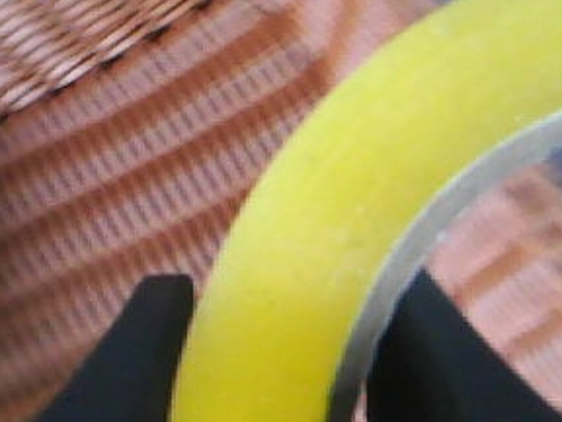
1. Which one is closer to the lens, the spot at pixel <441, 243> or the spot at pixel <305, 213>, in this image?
the spot at pixel <305, 213>
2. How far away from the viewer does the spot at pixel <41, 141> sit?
13.5 inches
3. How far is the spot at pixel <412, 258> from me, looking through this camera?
3.5 inches
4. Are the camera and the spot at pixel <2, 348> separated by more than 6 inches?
yes
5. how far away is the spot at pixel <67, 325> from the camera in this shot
13.1 inches
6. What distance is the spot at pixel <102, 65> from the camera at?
13.4 inches
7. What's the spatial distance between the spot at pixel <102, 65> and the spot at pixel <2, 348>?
4.0 inches
